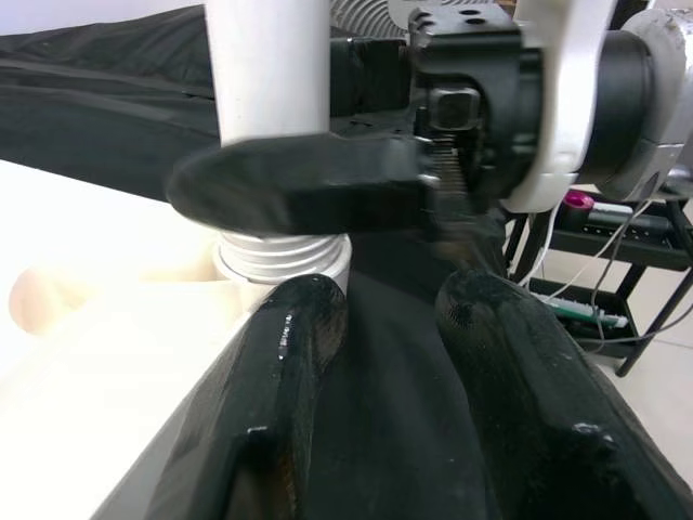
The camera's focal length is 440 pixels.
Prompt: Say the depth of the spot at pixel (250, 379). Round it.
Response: 6 cm.

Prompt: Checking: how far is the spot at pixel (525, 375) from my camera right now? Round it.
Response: 6 cm.

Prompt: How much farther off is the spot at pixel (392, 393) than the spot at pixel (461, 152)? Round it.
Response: 10 cm.

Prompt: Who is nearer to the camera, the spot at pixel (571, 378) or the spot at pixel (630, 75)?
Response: The spot at pixel (571, 378).

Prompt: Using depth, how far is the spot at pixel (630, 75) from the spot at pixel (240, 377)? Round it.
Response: 13 cm.

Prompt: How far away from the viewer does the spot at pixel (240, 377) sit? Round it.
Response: 6 cm.

